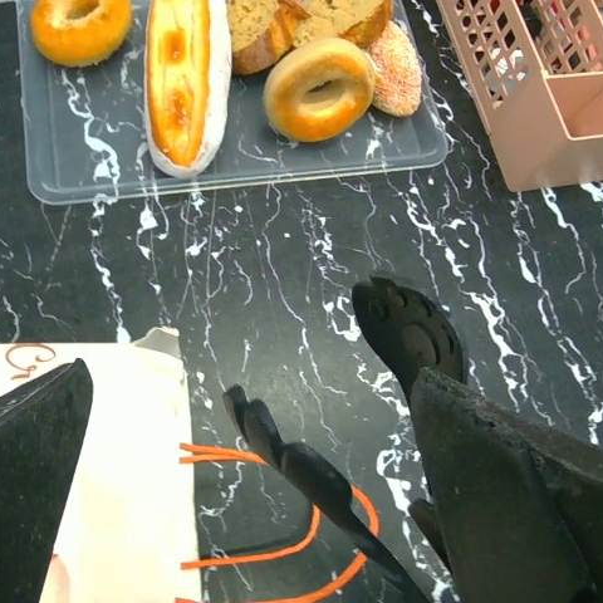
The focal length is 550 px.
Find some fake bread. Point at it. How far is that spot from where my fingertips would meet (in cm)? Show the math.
Where the fingertips would meet: at (248, 375), depth ≈ 14.9 cm
Fake bread: at (189, 37), depth ≈ 45.6 cm
Ahead = object depth - fingertip depth = 45.6 - 14.9 = 30.7 cm
Right of the fingertips ≈ -5.4 cm
Down from the fingertips ≈ -24.7 cm
Total distance = sqrt(ahead^2 + right^2 + down^2) = sqrt(30.7^2 + (-5.4)^2 + (-24.7)^2) = 39.8 cm
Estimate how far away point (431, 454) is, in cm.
13.0
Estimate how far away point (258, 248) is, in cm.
47.5
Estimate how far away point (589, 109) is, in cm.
51.3
